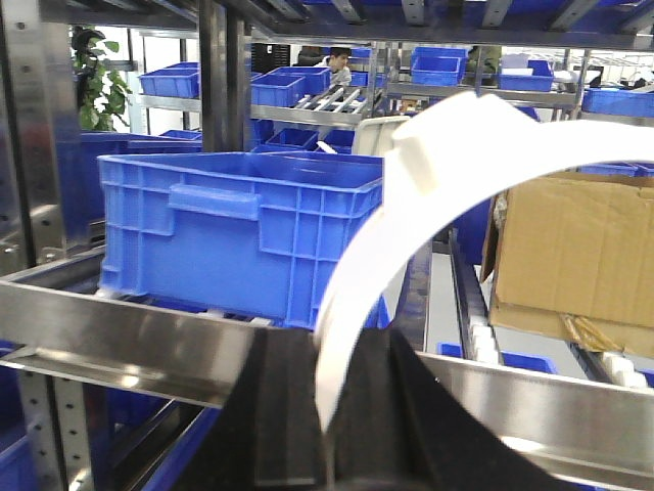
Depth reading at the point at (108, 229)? 60.7cm
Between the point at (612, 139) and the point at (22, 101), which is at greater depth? the point at (22, 101)
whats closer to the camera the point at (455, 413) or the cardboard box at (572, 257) the point at (455, 413)
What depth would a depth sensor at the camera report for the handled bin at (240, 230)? 56.7cm
